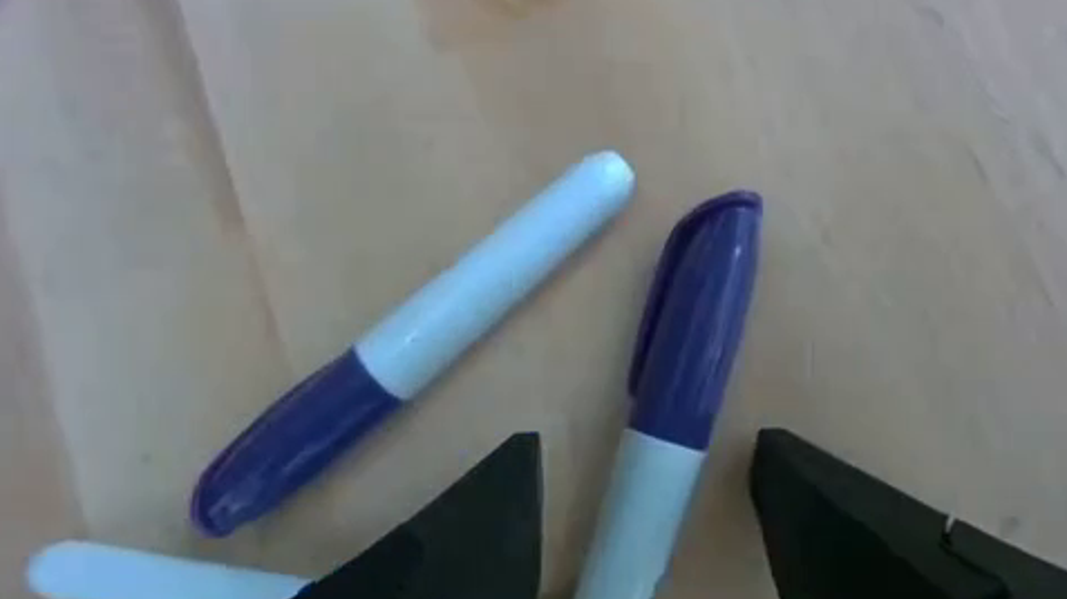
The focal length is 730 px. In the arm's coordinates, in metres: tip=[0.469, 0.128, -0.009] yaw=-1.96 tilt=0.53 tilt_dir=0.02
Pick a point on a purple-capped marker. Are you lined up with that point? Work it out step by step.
Purple-capped marker: at (674, 352)
Going straight down, the gripper lands at: (668, 471)
Gap right in the image ≈ 0.003 m
Gap up in the image ≈ 0.016 m
Image right, in the arm's axes = (cos(yaw), sin(yaw)) = (cos(-1.96), sin(-1.96)) = (-0.379, -0.925)
Image up, in the arm's axes = (-sin(yaw), cos(yaw)) = (0.925, -0.379)
Move = gap right × image right + gap up × image up = 0.003 × (-0.379, -0.925) + 0.016 × (0.925, -0.379) = (0.014, -0.009) m
Target = tip + move = (0.469, 0.128) + (0.014, -0.009) = (0.483, 0.119) m
Length of the move = √(0.014² + (-0.009)²) = 0.017 m
Lined up (within 0.02 m)? 0.017 < 0.02, so yes
